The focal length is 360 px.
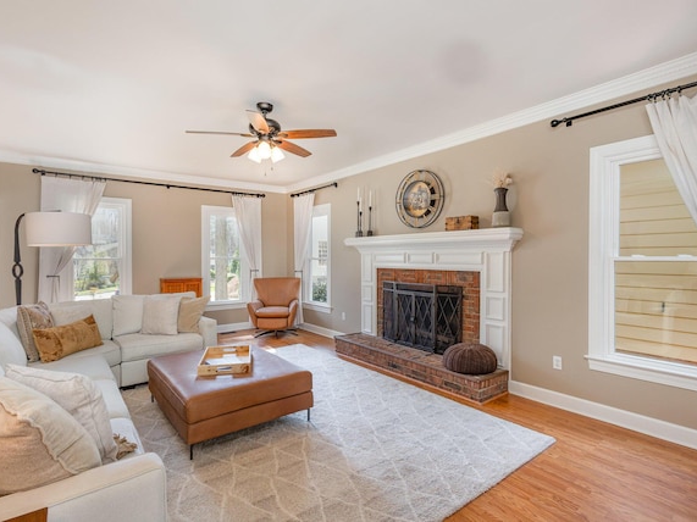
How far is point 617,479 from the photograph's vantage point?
2235 mm

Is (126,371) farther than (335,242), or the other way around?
(335,242)

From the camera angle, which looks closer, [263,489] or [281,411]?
[263,489]

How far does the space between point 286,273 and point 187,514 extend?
17.3ft

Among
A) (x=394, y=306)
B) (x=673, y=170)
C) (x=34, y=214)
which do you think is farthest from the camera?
(x=394, y=306)

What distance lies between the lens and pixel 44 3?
73.9 inches

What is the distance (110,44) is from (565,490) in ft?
12.7

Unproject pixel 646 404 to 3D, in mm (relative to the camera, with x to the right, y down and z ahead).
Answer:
(2262, 1092, 2824)

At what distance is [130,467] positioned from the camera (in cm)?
123

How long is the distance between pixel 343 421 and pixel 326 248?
3.57m

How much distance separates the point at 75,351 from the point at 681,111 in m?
5.18

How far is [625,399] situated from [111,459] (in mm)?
3487

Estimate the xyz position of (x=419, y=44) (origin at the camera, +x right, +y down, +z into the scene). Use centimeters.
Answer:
(45, -139, 233)

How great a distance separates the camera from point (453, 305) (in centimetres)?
407

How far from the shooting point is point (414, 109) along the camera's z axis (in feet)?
11.0

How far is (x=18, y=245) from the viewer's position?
163 inches

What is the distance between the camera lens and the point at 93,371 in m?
2.68

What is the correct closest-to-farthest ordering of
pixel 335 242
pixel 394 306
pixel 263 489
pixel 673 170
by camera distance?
1. pixel 263 489
2. pixel 673 170
3. pixel 394 306
4. pixel 335 242

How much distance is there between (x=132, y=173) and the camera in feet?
17.5

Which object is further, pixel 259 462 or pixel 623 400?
pixel 623 400

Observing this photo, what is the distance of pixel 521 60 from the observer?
255 centimetres

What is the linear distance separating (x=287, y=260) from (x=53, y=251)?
3.58 meters

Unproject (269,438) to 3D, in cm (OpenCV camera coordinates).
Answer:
(-59, 130, 263)
